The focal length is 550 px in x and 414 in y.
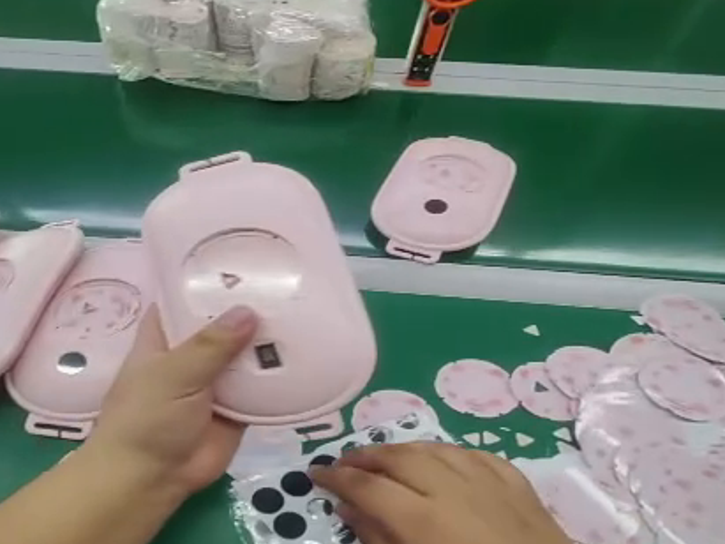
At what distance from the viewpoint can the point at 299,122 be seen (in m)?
0.62

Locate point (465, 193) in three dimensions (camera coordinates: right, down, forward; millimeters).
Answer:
(76, -78, 468)

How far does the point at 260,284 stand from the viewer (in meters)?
0.25

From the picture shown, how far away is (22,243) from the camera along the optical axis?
1.115 ft

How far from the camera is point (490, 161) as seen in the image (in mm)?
501

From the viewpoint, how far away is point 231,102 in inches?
23.62

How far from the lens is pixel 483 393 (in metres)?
0.36

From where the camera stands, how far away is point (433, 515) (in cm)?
22.2

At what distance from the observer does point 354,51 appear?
556mm

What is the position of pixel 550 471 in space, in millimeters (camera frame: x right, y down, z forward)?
(105, 151, 327)

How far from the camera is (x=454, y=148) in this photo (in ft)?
1.66
